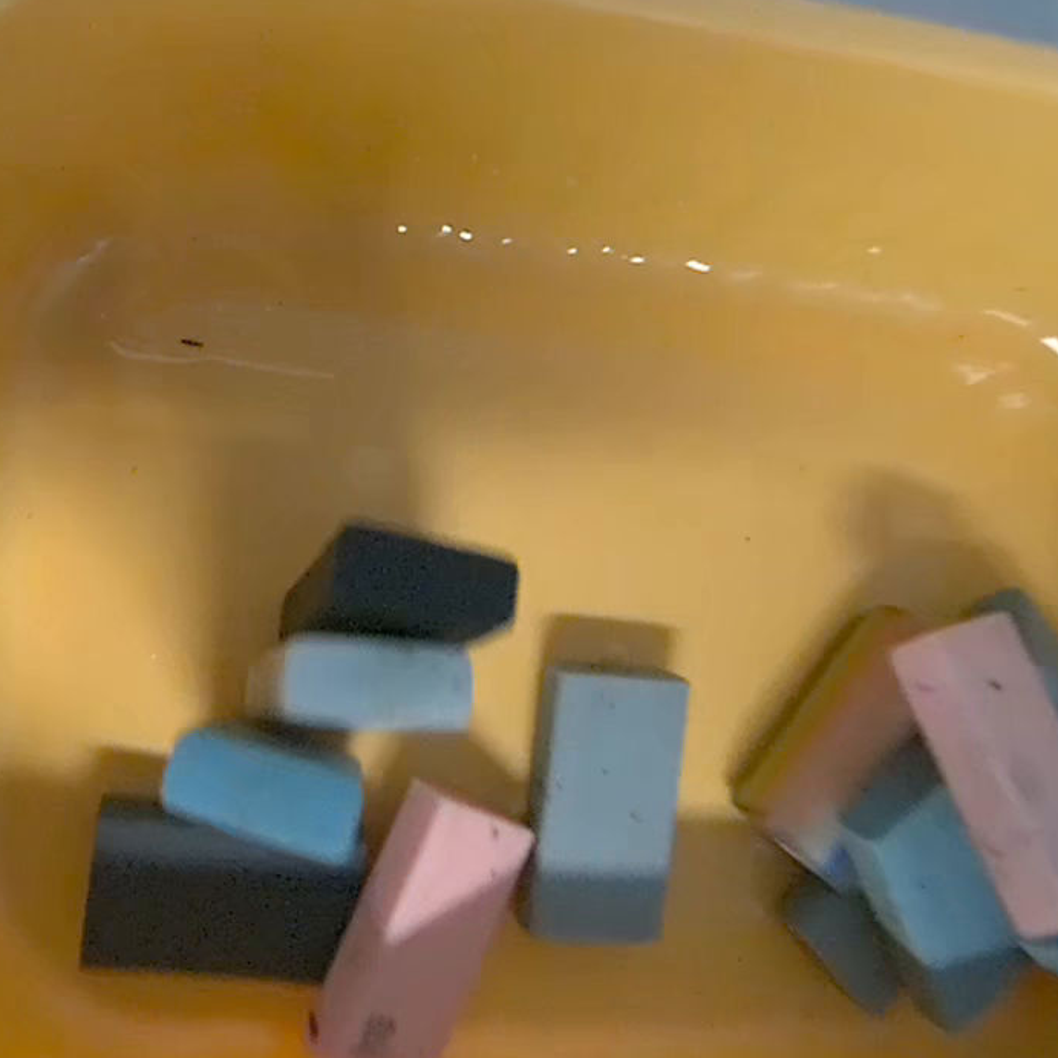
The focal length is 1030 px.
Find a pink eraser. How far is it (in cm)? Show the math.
Position in the image: (418, 939)
Endpoints: (353, 916), (480, 974)
Size in the image = √((480 − 353)² + (974 − 916)²) = 140 px
Real size ≈ 2.3 cm
Distance from the camera = focal length × real size / size in the image = 1030 × 2.3 / 140 = 16.9 cm
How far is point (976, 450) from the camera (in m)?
0.196
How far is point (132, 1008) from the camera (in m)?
0.170
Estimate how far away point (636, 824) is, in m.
0.175
